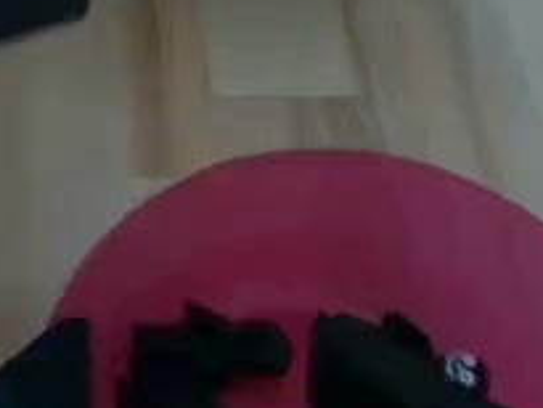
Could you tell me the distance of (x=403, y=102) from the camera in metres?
0.255

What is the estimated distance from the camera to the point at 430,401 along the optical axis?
0.276 ft

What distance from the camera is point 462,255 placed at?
0.628ft

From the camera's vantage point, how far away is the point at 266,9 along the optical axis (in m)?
0.264

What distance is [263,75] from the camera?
9.87 inches

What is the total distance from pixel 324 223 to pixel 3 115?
9.4cm

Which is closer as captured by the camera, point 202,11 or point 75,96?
point 75,96

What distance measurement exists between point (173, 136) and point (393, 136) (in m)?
0.061

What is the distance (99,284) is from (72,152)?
0.071 meters

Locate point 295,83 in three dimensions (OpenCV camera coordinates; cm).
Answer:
(0.6, -3.4, 25.1)

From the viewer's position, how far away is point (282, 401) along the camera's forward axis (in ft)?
0.645

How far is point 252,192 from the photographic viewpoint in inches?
7.13

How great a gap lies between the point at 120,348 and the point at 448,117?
0.123 m

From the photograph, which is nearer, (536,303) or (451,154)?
(536,303)

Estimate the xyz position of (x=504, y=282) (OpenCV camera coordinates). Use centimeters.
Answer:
(4.7, 1.6, 19.0)

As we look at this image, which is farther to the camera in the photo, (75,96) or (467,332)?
(75,96)

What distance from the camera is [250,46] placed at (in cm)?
25.5
